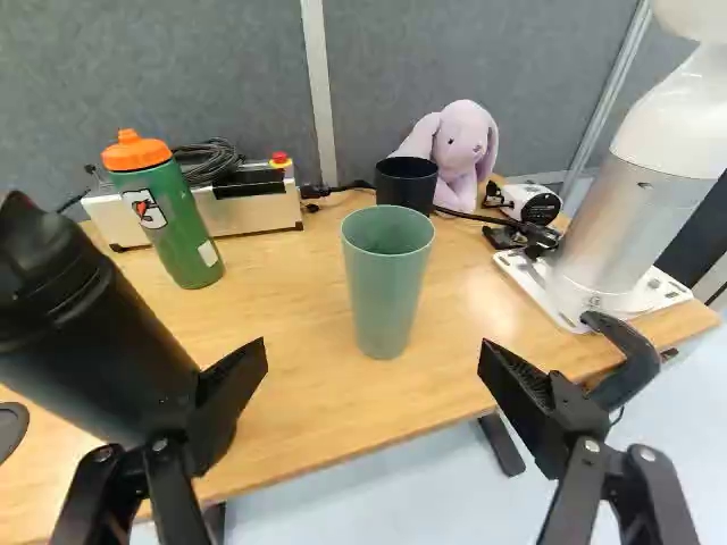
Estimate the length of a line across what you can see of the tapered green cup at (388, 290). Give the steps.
Physical size ≈ 17.5 cm
Opposite edges: (388, 204), (388, 358)
Size in the image = 358 - 204 = 154 px
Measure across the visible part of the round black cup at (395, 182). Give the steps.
Physical size ≈ 7.9 cm
Opposite edges: (375, 180), (434, 188)
Size in the image = √((434 - 375)² + (188 - 180)²) = 60 px
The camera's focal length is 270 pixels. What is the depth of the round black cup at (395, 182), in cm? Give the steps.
Distance from the camera = focal length · physical size / size in the image = 270 · 7.9 / 60 = 35.5 cm
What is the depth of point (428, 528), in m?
0.731
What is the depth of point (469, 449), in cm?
87.6
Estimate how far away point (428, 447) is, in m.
0.878
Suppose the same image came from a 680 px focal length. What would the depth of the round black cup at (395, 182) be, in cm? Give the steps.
Distance from the camera = focal length · physical size / size in the image = 680 · 7.9 / 60 = 89.5 cm
